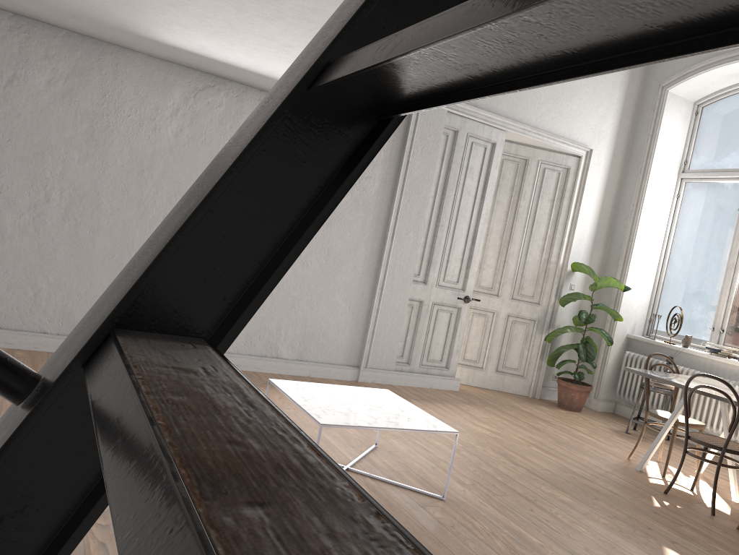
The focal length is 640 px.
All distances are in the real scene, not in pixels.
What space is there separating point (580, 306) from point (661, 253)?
113 centimetres

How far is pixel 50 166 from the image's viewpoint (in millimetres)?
4914

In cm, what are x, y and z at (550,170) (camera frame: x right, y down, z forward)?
(206, -128, 729)

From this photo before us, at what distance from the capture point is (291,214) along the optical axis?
49 centimetres

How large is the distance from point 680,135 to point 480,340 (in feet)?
10.9

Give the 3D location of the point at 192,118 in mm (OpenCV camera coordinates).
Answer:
(-1476, -1372, 5331)

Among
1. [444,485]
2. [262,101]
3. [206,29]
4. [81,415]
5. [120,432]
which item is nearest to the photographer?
[120,432]

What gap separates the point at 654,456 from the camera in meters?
5.70

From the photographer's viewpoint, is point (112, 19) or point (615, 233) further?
point (615, 233)

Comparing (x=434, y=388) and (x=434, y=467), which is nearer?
(x=434, y=467)

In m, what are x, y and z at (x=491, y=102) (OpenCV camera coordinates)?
(1.26, -1.86, 6.63)

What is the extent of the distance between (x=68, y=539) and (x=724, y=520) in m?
4.81

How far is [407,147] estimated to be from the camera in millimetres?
6248

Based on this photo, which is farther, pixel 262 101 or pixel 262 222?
pixel 262 101

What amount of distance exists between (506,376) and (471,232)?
1787 mm

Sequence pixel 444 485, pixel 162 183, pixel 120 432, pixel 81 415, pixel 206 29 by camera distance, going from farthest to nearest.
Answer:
pixel 162 183
pixel 206 29
pixel 444 485
pixel 81 415
pixel 120 432

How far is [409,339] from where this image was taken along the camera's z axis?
6618mm

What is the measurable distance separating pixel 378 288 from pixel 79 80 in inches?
124

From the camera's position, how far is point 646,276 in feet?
24.5

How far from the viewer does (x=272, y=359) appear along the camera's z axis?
591 centimetres

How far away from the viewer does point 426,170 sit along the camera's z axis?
6.39m

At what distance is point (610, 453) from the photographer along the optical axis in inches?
215

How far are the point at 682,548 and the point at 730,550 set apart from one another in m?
0.37
